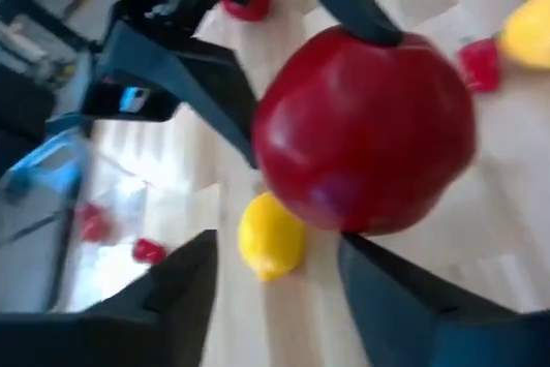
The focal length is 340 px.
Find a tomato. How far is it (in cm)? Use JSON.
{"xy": [364, 129], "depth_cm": 8.1}
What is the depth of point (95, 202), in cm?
48.6
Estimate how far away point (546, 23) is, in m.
0.197
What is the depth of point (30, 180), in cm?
45.8
